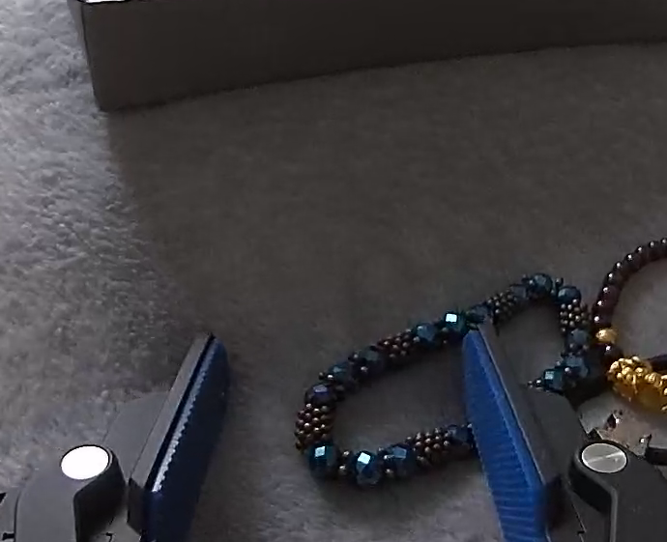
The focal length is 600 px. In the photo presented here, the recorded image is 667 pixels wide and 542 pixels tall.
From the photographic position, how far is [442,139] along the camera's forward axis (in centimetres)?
17.7

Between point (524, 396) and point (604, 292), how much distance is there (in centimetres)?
6.3

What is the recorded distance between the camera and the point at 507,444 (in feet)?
0.282

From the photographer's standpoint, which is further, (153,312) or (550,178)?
(550,178)

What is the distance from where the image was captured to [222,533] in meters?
0.098

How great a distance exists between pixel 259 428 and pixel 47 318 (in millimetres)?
54

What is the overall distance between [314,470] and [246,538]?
18 mm

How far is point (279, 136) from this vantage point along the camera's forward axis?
0.553 ft

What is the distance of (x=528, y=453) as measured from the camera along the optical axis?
0.080 m

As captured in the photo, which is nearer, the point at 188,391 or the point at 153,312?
the point at 188,391

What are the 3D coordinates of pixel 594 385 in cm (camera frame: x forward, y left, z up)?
(12.4, -5.8, -2.7)

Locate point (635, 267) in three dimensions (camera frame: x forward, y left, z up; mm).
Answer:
(150, -83, -1)

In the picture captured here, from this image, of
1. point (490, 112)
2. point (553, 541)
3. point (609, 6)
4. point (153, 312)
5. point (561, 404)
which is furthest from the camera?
point (609, 6)

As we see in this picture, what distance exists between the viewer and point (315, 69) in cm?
18.4

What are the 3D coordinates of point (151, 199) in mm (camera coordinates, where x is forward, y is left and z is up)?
(149, 47, 18)

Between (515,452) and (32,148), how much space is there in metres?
0.149

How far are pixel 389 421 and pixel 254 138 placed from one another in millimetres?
91

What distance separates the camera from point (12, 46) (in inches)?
7.38

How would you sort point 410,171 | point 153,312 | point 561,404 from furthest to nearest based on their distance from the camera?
point 410,171, point 153,312, point 561,404

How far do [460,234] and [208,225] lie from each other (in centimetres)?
6.5

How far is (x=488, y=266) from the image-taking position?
0.485ft

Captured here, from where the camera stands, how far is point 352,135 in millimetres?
172

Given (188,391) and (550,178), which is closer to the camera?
(188,391)
